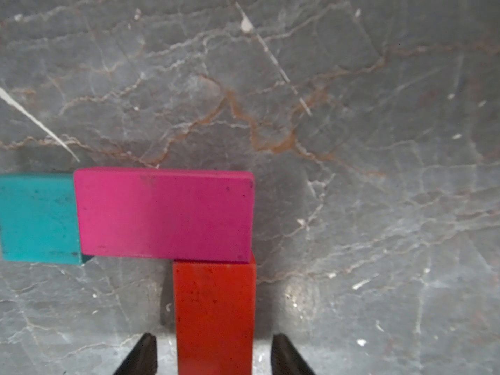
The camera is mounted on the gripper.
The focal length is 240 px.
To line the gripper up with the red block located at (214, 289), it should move 0.3 cm to the left and 2.7 cm up.
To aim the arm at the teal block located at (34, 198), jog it 6.4 cm to the left and 5.5 cm up.
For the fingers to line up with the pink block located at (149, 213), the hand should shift 2.5 cm to the left.
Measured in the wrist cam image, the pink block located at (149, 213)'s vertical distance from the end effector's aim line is 5.1 cm up.
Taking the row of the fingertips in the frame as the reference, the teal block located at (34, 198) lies above it.
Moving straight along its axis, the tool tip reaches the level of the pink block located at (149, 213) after 0.9 cm.
